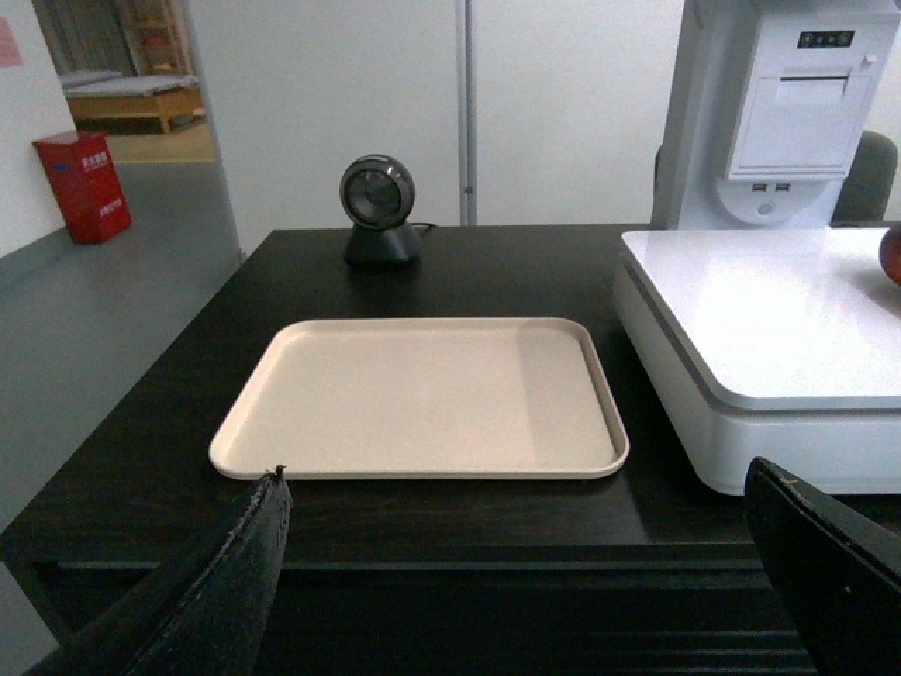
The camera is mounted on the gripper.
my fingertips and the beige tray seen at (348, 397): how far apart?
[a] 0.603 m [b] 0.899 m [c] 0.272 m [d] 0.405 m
[d]

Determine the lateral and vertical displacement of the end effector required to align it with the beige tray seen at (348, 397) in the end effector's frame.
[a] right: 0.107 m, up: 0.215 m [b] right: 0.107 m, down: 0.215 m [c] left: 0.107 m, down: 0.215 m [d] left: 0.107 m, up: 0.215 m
[c]

